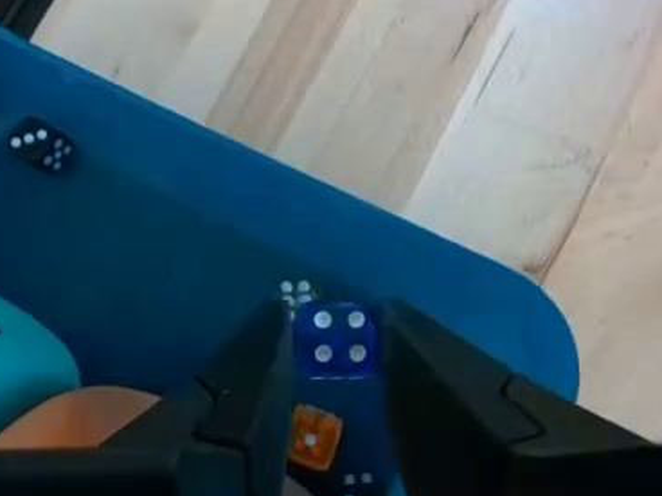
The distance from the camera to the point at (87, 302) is 178 millimeters.
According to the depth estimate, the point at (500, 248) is 176 millimeters from the camera.
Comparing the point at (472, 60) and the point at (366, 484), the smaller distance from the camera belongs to the point at (366, 484).
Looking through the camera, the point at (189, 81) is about 188 millimeters away.
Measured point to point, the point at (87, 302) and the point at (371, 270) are 90 millimeters apart.
